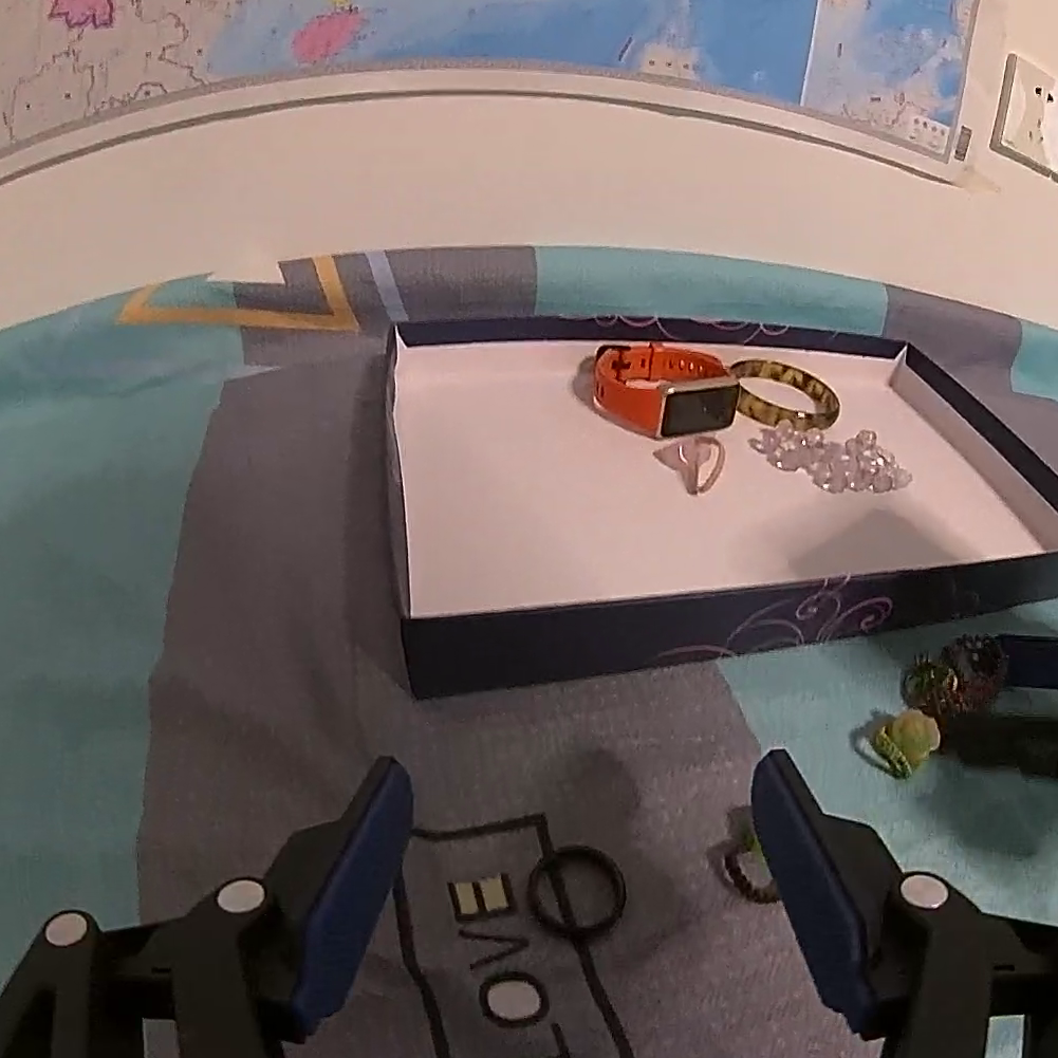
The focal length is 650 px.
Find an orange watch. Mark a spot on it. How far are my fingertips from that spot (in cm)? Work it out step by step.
Where the fingertips would meet: pixel (578, 767), depth ≈ 13.1 cm
Orange watch: pixel (666, 390), depth ≈ 25.5 cm
Forward = object depth − fingertip depth = 25.5 − 13.1 = 12.4 cm
Right of the fingertips ≈ 3.6 cm
Down from the fingertips ≈ -12.0 cm
Total distance = √(forward² + right² + down²) = √(12.4² + 3.6² + (-12.0)²) = 17.6 cm
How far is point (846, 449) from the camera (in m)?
0.286
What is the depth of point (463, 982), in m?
0.119
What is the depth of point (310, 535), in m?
0.211
